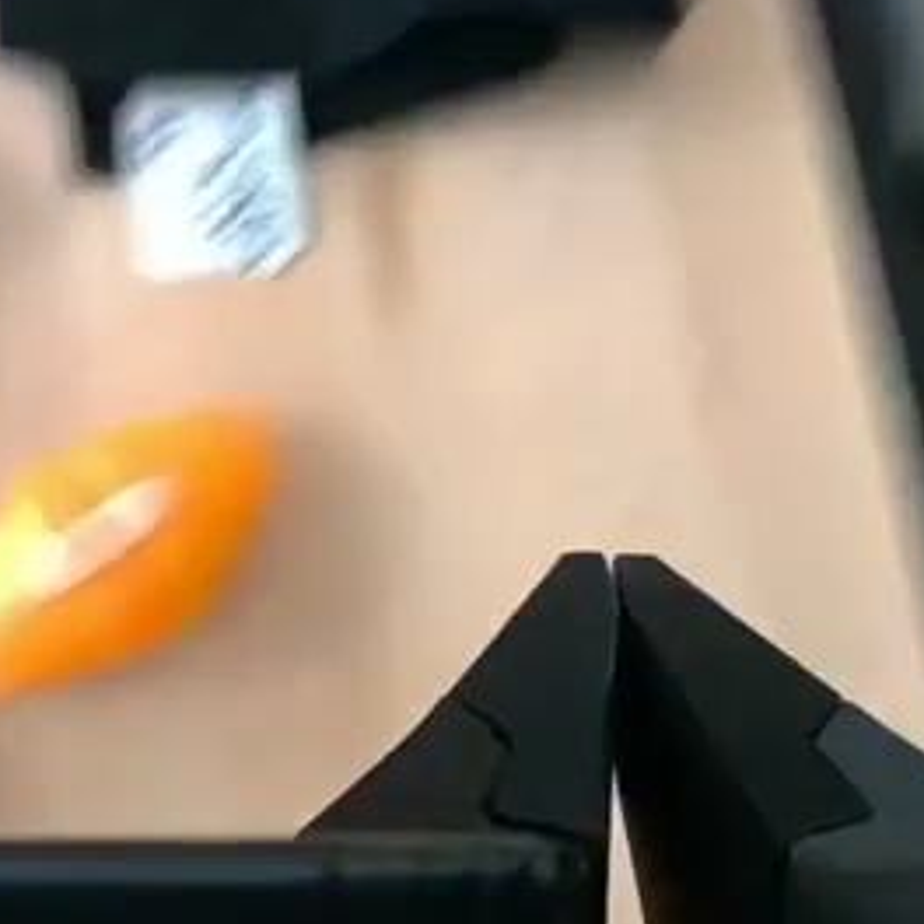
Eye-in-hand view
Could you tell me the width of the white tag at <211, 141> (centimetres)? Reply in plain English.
It's about 4.2cm across.
